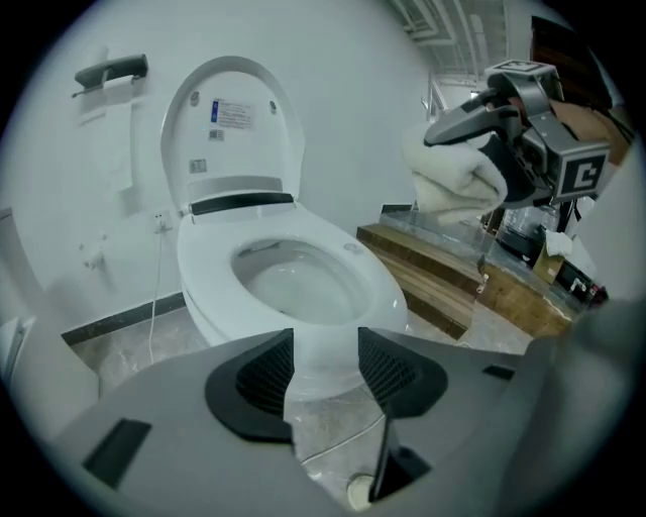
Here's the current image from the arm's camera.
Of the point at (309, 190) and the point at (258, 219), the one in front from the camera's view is the point at (258, 219).
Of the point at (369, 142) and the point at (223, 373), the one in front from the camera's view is the point at (223, 373).
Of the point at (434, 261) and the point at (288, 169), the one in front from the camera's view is the point at (288, 169).
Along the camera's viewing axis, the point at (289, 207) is 0.459 metres out.
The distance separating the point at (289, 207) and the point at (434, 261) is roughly 0.968 metres.
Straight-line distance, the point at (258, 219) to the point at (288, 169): 0.243 metres.
